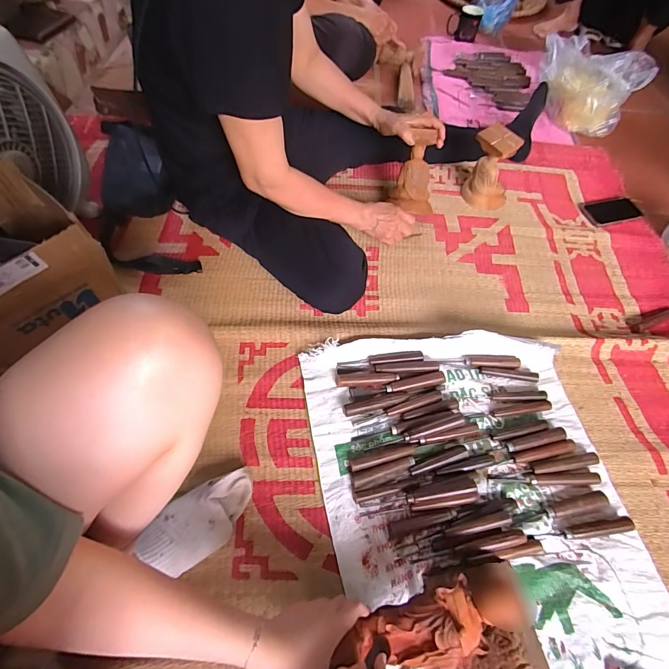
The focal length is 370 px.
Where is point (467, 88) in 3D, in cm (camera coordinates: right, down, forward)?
(45.5, -84.4, 126.2)

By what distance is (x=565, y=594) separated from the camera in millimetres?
525

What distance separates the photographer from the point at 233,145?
577 mm

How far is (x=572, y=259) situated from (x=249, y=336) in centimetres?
78.2

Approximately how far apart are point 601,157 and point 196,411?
133.6cm

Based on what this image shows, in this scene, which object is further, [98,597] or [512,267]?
[512,267]

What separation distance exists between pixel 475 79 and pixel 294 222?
1069mm

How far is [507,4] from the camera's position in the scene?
4.620 feet

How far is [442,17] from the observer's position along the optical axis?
170.7 cm

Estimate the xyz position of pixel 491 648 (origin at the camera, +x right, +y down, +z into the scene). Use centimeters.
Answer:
(19.3, 38.6, 45.2)

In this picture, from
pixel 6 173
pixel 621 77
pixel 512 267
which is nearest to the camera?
pixel 6 173

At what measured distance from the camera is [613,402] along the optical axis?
69.4 cm

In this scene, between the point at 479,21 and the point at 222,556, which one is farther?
the point at 479,21

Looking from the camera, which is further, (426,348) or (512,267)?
(512,267)

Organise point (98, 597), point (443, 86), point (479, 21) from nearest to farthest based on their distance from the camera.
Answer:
point (98, 597), point (443, 86), point (479, 21)

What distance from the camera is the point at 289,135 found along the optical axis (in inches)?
36.34

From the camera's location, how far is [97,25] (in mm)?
1140

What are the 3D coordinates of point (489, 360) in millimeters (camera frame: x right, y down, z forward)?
(299, 51, 711)

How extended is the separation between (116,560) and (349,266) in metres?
0.537

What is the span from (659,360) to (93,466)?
958 millimetres

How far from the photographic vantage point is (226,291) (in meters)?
0.774

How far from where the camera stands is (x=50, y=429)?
0.877 feet

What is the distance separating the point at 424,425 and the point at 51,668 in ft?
1.917
